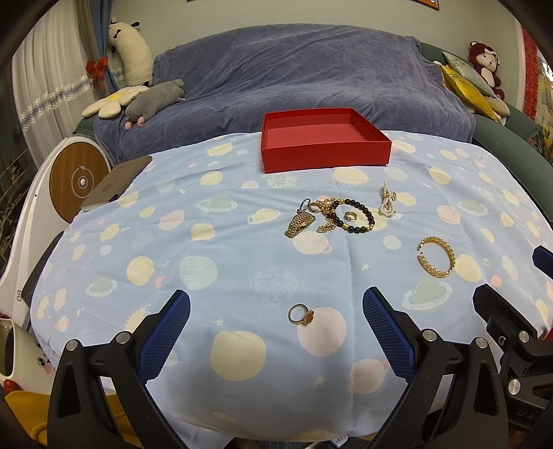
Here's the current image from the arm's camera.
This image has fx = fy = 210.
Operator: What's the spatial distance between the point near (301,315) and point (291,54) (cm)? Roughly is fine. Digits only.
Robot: 141
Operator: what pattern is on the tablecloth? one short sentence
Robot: It has scattered round dots in pale yellow, cream and other soft colours.
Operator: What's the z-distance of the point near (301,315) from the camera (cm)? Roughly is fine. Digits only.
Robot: 19
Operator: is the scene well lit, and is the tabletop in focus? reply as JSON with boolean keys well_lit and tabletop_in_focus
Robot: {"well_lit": true, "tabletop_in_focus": true}
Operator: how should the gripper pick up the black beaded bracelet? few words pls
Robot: gently, without tugging the beads
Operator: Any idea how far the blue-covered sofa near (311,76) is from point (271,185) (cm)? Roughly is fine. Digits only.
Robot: 110
